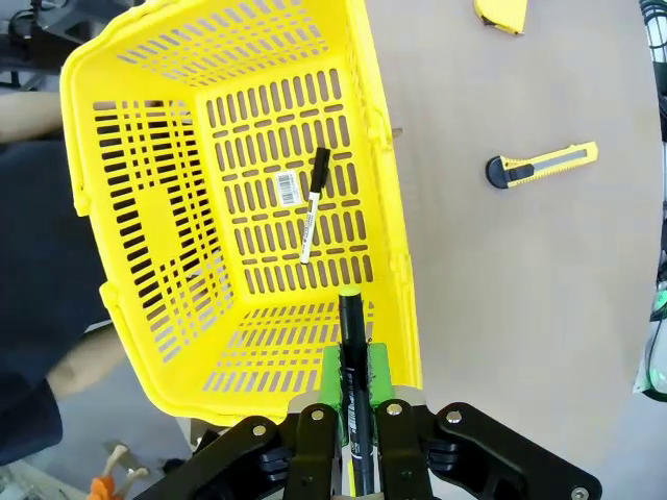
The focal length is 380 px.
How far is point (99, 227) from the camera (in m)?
0.279
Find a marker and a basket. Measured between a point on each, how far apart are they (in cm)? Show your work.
Marker: pixel (320, 171), depth ~ 40.2 cm
Basket: pixel (202, 103), depth ~ 40.9 cm
Offset in the image plane ~ 16.8 cm
Depth offset = 40.9 - 40.2 = 0.7 cm
Total distance = sqrt(offset in the image plane**2 + depth offset**2) = sqrt(16.8**2 + 0.7**2) = 16.8 cm
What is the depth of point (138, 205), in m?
0.324
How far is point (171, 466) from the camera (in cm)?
203.0
